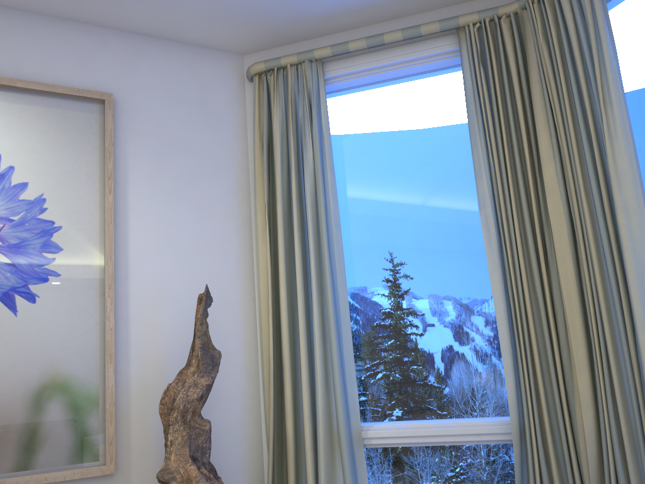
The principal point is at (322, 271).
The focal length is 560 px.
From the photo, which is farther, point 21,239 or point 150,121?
point 150,121

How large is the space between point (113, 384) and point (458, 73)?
6.10 ft

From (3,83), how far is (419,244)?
1.70m

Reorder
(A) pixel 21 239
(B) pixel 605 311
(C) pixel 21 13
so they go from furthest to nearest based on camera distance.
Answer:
(C) pixel 21 13 > (A) pixel 21 239 > (B) pixel 605 311

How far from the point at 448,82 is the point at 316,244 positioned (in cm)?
89

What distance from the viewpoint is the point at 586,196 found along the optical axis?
192cm

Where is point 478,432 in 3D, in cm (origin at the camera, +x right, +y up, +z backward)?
(57, -59, -206)

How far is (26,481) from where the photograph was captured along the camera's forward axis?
1.87m

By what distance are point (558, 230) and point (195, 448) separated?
1.49m

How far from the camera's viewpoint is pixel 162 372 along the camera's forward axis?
2.16 metres

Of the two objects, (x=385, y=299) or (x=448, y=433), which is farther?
(x=385, y=299)

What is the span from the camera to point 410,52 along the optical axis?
233 centimetres

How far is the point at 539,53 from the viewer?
208 centimetres

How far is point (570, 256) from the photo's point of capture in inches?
76.6

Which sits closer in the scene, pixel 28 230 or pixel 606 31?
pixel 606 31

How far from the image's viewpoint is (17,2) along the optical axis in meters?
2.12

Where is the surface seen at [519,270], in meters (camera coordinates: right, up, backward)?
(0.73, 0.00, -2.06)

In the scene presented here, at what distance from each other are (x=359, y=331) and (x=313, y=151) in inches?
30.7

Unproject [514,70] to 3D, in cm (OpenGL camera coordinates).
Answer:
(74, 77, -214)

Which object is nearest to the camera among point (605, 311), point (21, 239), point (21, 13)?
point (605, 311)

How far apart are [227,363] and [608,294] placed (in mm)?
1436

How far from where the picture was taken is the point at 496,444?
2.05 m

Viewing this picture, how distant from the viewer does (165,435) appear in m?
1.96
